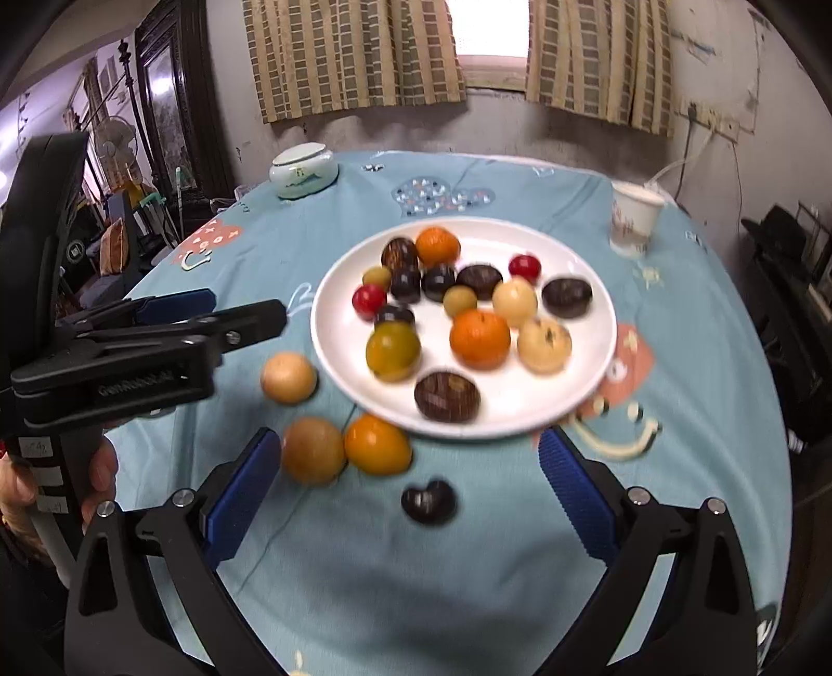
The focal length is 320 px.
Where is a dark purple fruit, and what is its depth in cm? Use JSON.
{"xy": [440, 277], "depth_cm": 27.8}
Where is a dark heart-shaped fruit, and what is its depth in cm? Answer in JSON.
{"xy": [431, 505], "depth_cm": 16.3}
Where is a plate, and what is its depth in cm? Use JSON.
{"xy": [518, 400], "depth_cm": 21.5}
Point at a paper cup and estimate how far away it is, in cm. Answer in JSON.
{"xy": [637, 207], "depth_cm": 27.8}
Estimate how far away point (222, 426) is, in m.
0.226
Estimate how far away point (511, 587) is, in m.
0.136
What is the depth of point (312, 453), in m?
0.180
